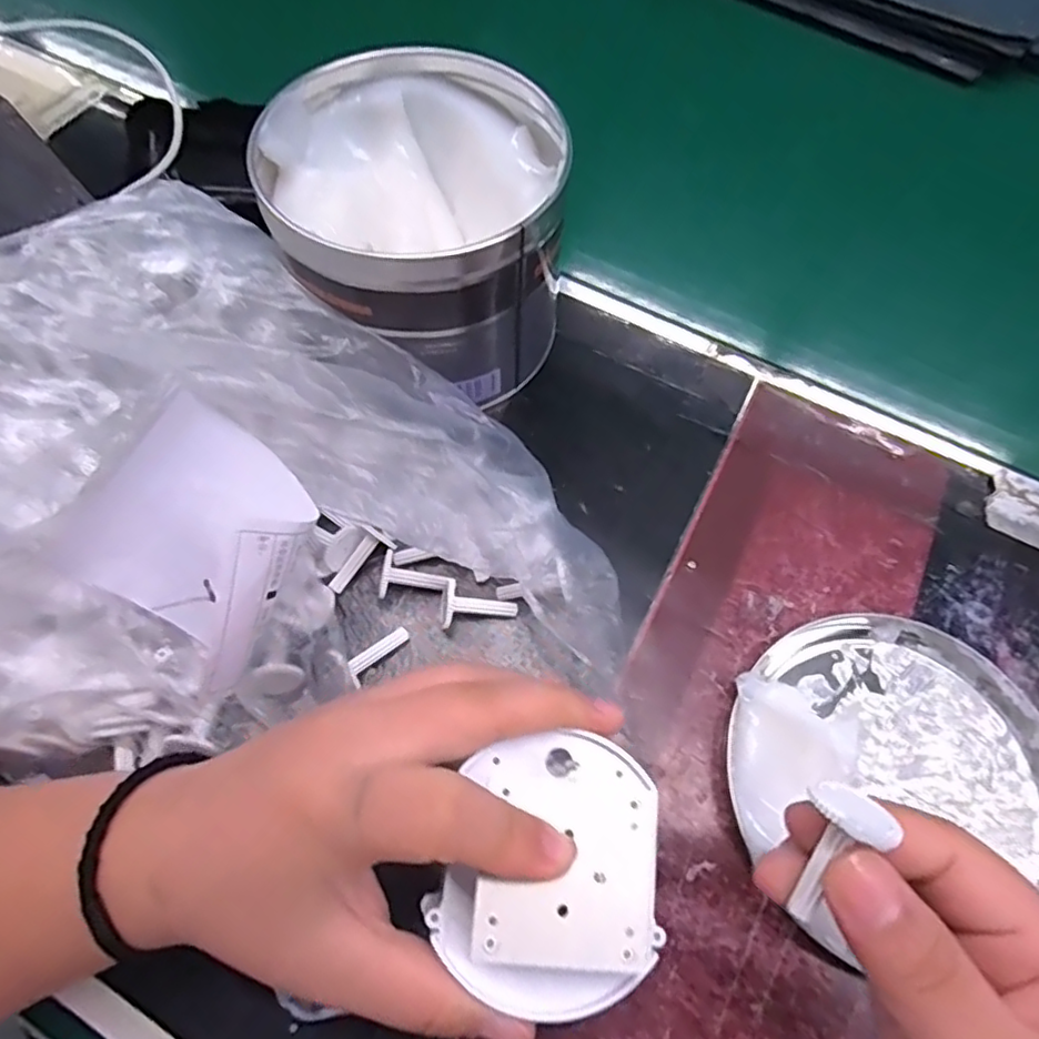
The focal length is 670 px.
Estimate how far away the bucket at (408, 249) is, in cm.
31.1
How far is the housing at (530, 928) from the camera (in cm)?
17.6
